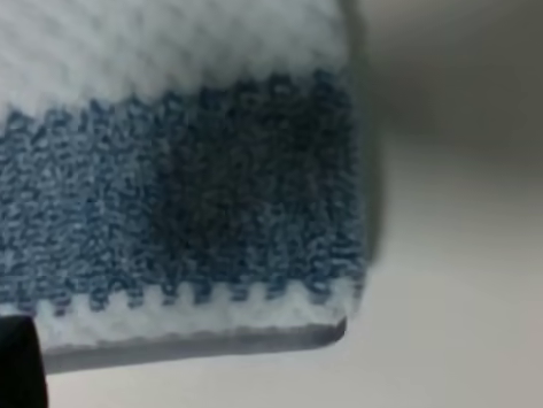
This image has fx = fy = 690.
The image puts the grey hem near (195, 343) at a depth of 157 mm.
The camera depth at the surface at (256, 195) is 153 mm.
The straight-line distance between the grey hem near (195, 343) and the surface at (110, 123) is 52 mm.
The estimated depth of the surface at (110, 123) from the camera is 151 mm.
